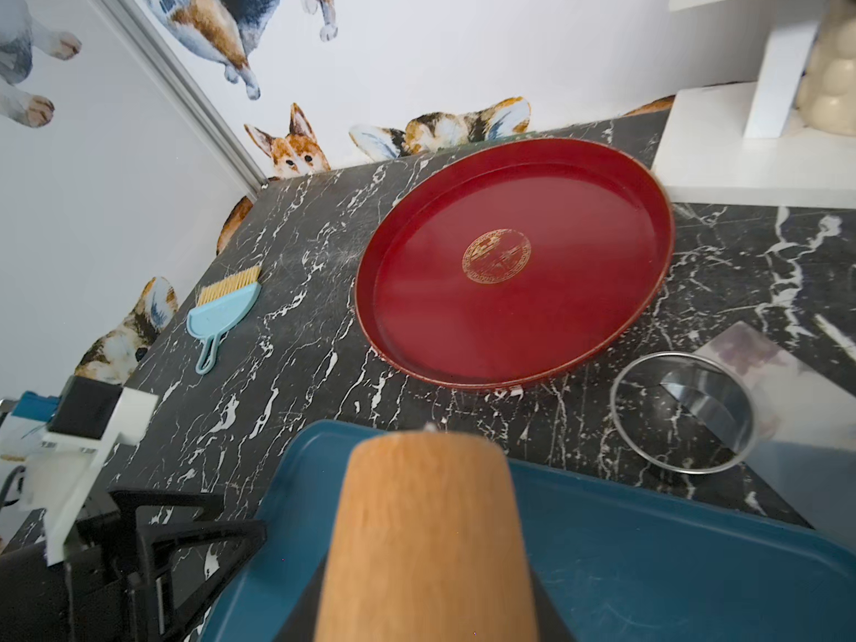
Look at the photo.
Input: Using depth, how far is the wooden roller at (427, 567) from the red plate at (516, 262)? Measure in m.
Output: Just about 0.333 meters.
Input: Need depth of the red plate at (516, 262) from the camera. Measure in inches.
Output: Close to 14.6 inches.
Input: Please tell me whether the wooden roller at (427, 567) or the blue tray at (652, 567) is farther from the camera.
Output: The blue tray lies farther out.
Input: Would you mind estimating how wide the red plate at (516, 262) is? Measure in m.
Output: Probably around 0.298 meters.
